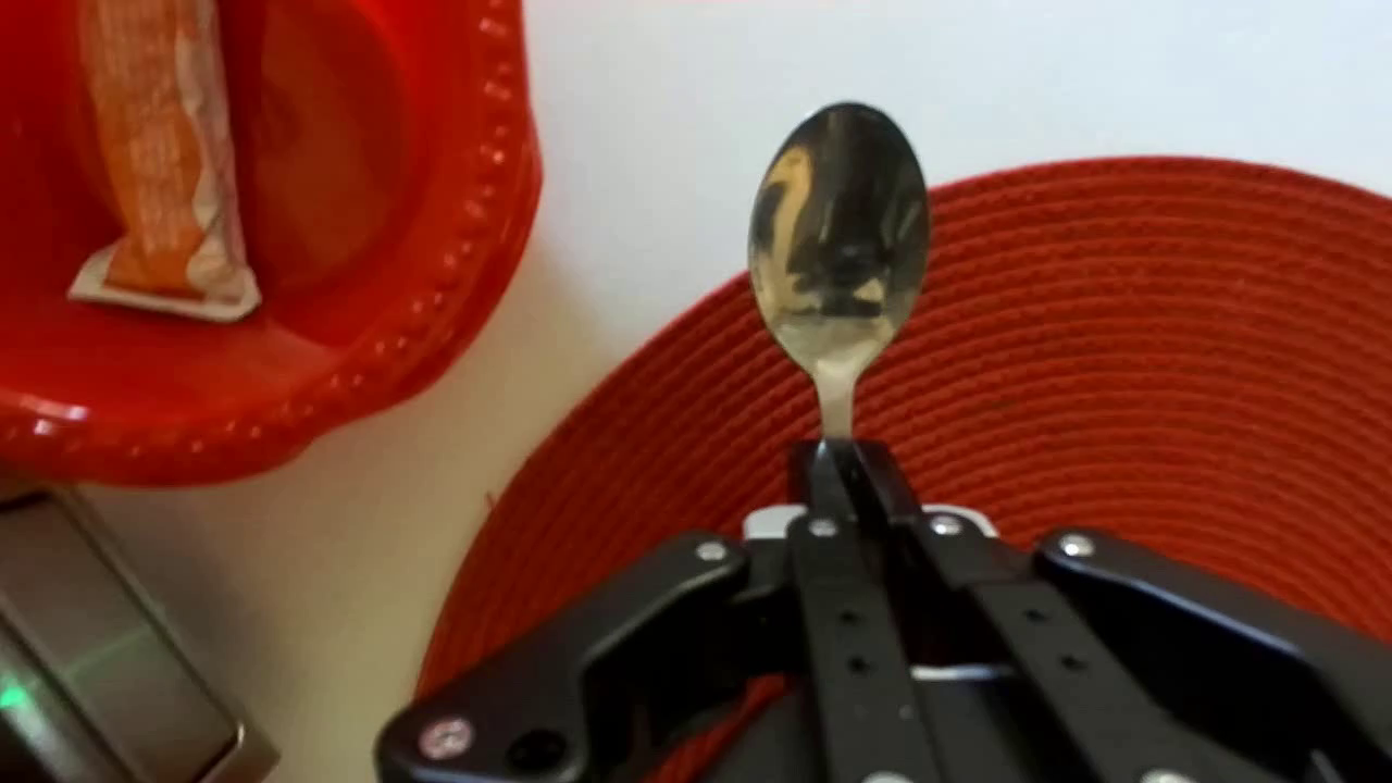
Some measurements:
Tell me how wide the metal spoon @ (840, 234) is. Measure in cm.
3.5
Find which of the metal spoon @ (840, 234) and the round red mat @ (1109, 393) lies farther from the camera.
round red mat
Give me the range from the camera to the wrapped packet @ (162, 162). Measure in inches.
6.8
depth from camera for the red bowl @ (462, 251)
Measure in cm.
14.4
